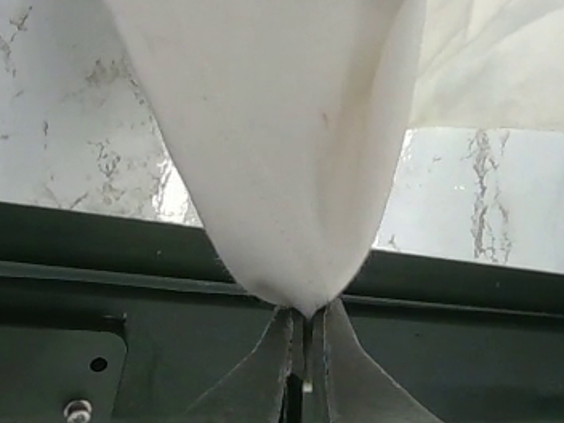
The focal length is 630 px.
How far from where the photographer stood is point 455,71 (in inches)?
10.39

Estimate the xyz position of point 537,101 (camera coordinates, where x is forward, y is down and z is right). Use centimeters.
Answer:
(28.9, -5.1, 11.9)

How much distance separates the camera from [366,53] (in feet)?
0.819

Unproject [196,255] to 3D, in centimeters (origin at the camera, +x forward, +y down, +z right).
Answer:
(25.3, 1.8, -3.4)

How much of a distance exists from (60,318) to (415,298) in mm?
166

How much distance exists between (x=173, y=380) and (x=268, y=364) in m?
0.173

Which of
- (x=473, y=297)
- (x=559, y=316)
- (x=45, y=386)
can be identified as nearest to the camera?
(x=45, y=386)

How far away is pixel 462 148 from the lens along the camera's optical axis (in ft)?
0.931

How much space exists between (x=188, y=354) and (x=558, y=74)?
20.9cm

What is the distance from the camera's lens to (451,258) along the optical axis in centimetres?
30.5

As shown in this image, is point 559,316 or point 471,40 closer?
point 471,40

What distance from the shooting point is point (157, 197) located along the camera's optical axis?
0.236 metres

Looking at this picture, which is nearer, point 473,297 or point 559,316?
point 473,297

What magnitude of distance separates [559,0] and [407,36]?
0.078 meters

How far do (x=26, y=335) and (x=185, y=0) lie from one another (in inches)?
5.09

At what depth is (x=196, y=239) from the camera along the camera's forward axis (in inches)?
9.82

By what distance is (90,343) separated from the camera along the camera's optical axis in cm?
23.5

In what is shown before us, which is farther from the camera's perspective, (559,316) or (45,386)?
(559,316)

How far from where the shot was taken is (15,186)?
21.5 centimetres

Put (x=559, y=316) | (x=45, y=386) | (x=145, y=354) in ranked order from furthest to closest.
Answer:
(x=559, y=316)
(x=145, y=354)
(x=45, y=386)

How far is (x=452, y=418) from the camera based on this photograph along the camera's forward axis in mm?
343

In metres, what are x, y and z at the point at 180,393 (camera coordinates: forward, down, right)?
(0.265, 0.077, -0.043)

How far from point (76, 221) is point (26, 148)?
3.1 centimetres
